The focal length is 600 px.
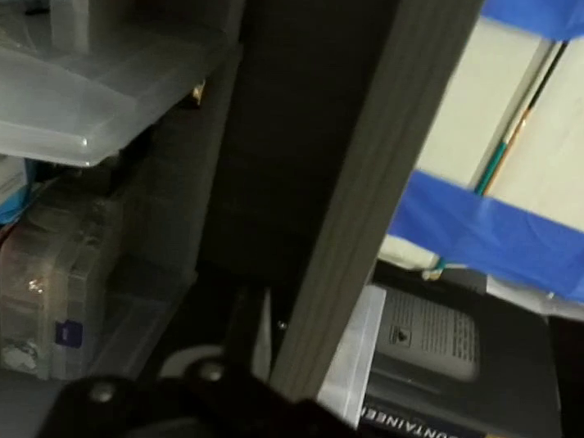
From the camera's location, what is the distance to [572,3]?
0.870 ft

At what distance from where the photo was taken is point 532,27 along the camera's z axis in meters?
0.27

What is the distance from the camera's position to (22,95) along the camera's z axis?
317mm

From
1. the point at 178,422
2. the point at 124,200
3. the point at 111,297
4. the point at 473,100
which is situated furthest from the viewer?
the point at 111,297

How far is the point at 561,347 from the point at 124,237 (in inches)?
19.83

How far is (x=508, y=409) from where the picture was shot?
51.3 cm

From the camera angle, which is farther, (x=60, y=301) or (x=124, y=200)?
(x=124, y=200)

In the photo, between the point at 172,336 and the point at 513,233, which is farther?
the point at 172,336

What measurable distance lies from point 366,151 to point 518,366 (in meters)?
0.42

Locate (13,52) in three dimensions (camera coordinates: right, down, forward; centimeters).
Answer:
(-15.6, -9.3, 35.1)

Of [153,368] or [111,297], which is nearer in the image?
[153,368]

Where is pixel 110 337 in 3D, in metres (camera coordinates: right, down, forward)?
(-0.172, 0.114, 0.580)

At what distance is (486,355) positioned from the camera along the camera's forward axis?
0.56 m

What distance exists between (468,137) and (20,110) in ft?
0.74

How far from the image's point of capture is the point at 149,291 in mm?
654

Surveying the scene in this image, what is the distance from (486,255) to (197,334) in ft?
1.22

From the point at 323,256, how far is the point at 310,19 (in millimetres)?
367

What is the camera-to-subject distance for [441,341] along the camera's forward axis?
0.56 m

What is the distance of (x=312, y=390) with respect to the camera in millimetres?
287

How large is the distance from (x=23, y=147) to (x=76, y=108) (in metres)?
0.04

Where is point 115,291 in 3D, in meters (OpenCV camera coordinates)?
(-0.182, 0.076, 0.632)

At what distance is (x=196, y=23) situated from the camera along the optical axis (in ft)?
1.69

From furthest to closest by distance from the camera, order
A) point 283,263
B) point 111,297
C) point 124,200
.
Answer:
1. point 283,263
2. point 111,297
3. point 124,200
